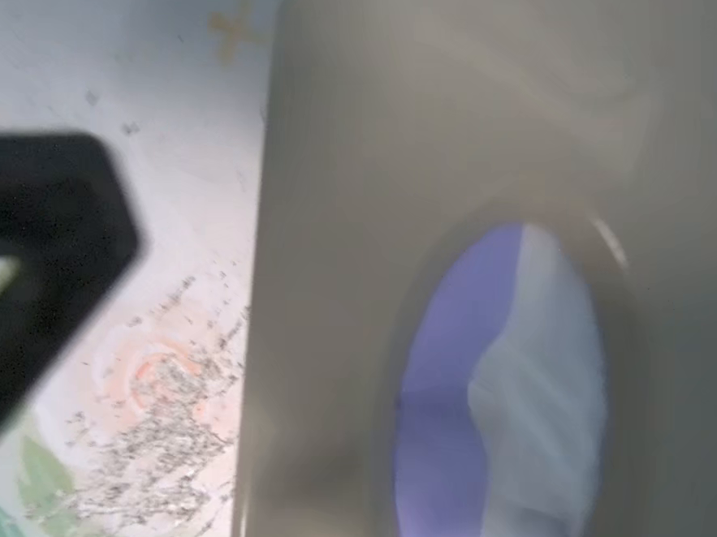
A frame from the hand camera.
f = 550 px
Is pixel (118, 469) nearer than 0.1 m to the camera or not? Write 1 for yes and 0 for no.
0
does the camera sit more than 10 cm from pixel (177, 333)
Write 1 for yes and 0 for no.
1
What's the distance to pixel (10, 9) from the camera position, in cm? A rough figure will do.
Close to 23 cm.
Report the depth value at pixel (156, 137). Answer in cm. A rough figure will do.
Around 22 cm.
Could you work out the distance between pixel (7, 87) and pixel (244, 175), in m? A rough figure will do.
I get 0.11 m.
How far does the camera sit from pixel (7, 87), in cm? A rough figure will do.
Looks like 23 cm.
